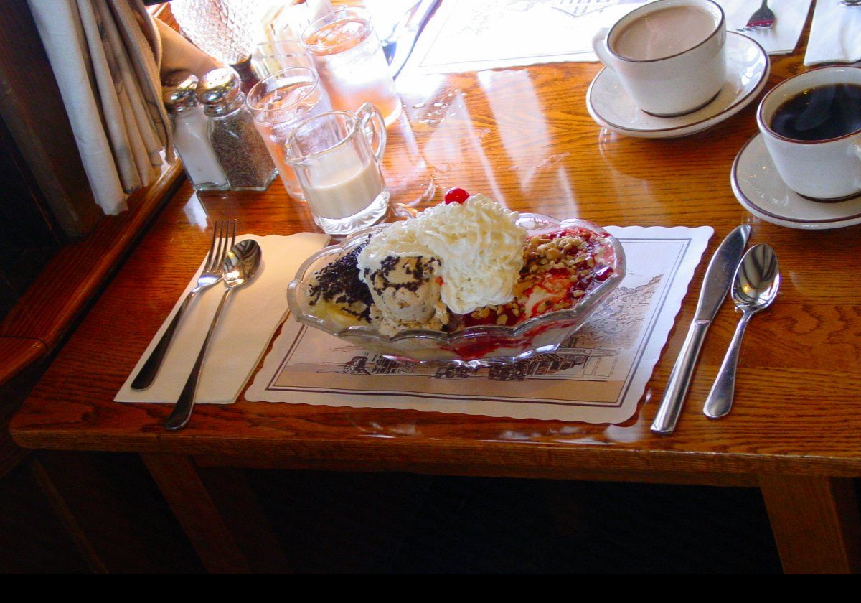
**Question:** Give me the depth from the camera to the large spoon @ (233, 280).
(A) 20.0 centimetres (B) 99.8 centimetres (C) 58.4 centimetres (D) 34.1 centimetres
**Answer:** (B) 99.8 centimetres

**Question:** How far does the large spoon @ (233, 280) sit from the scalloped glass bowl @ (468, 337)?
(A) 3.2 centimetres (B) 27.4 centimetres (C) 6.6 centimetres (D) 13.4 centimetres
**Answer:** (B) 27.4 centimetres

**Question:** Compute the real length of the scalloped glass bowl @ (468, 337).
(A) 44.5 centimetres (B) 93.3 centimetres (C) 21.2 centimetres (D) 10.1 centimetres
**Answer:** (C) 21.2 centimetres

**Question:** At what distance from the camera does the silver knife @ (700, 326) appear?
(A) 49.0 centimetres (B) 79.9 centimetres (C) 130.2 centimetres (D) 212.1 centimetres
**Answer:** (B) 79.9 centimetres

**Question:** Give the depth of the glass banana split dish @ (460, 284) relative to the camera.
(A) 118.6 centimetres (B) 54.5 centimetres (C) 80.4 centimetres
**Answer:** (C) 80.4 centimetres

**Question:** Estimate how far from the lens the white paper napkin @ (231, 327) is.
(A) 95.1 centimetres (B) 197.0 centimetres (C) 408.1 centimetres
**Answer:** (A) 95.1 centimetres

